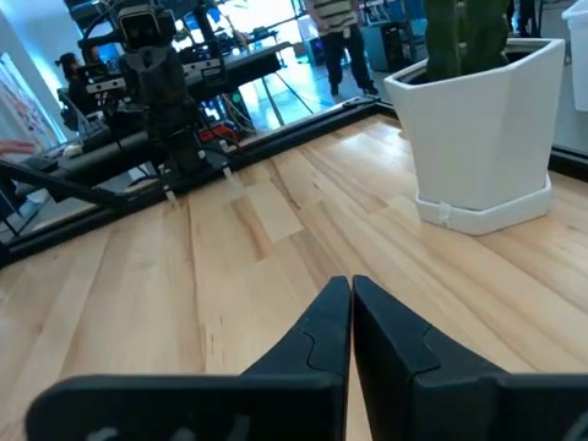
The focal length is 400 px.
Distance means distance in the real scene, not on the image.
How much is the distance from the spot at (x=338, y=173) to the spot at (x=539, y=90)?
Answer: A straight line from the spot at (x=338, y=173) to the spot at (x=539, y=90) would be 31.0 centimeters long.
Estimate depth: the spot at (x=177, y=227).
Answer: From the viewpoint of this photo, the spot at (x=177, y=227) is 59.9 centimeters away.
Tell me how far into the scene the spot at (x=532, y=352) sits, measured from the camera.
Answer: From where the picture was taken, the spot at (x=532, y=352) is about 24.0 centimeters away.
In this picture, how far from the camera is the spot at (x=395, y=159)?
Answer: The spot at (x=395, y=159) appears at a camera distance of 55.7 centimeters.
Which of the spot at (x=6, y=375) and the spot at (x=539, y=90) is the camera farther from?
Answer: Between the spot at (x=6, y=375) and the spot at (x=539, y=90), the one lying at greater depth is the spot at (x=6, y=375).
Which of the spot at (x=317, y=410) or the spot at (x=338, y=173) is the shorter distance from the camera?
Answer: Looking at the spot at (x=317, y=410) and the spot at (x=338, y=173), what sits nearer the lens is the spot at (x=317, y=410).
